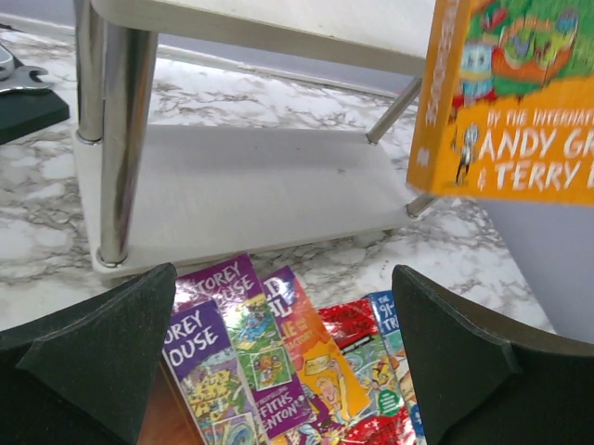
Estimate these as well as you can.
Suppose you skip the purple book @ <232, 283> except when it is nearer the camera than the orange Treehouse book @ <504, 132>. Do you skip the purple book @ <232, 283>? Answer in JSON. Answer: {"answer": "yes"}
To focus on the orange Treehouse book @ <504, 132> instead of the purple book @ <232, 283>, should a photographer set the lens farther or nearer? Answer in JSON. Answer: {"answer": "nearer"}
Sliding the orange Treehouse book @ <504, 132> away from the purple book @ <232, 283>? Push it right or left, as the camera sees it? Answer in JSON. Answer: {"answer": "right"}
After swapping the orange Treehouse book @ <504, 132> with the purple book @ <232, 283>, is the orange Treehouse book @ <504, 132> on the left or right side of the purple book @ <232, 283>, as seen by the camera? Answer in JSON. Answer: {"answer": "left"}
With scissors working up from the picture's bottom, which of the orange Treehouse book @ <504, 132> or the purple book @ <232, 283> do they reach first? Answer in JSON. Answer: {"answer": "the purple book"}
